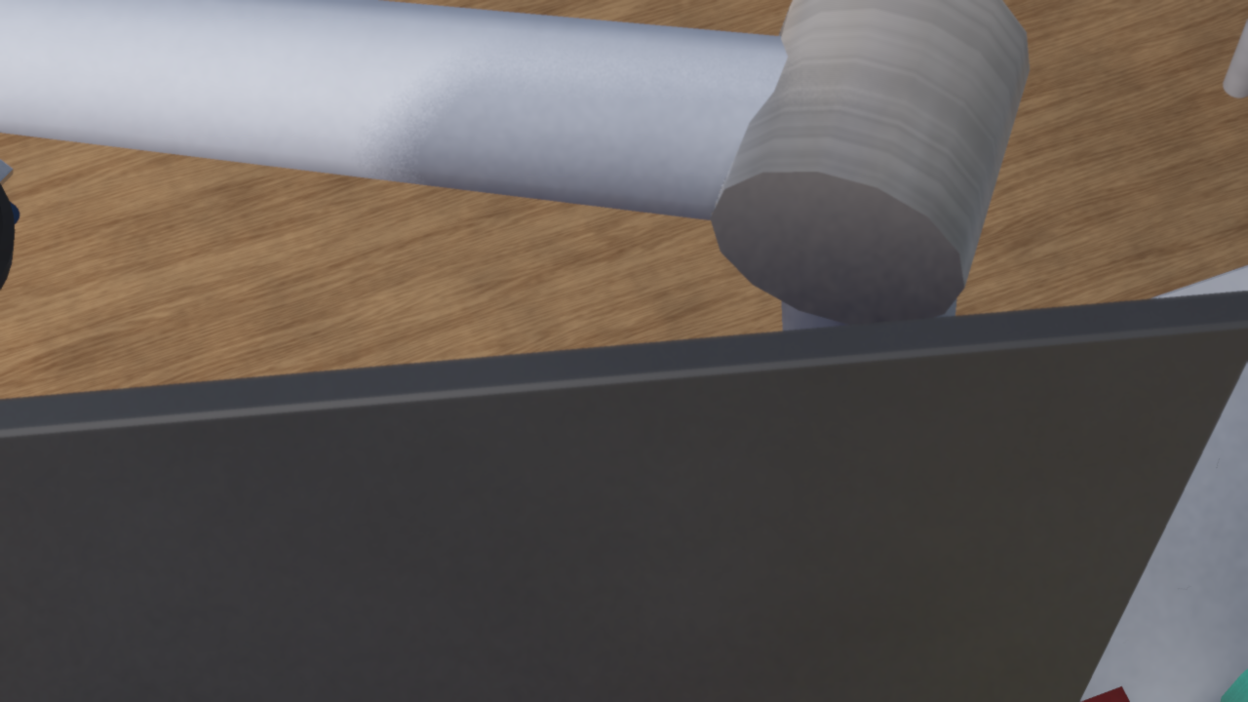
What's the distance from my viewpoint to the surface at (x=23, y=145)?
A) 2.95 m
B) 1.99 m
B
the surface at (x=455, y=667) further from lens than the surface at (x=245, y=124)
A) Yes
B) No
B
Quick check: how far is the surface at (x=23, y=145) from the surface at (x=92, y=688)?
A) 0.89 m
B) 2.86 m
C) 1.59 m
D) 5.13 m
C
